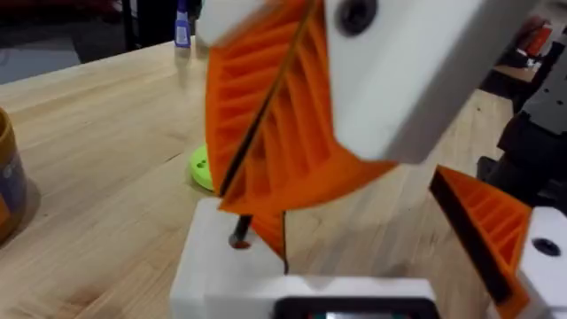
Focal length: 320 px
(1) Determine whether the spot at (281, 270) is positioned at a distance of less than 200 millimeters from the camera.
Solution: yes
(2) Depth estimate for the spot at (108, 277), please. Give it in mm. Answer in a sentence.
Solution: Along the camera's viewing axis, the spot at (108, 277) is 289 millimeters out.
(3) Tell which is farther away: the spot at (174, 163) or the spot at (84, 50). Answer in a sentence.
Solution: Of the spot at (174, 163) and the spot at (84, 50), the camera is farther from the spot at (84, 50).
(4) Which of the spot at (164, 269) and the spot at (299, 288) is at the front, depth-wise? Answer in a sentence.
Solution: Looking at the spot at (164, 269) and the spot at (299, 288), what sits nearer the lens is the spot at (299, 288).
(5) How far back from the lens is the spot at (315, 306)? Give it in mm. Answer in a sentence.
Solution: The spot at (315, 306) has a depth from the camera of 94 millimeters.
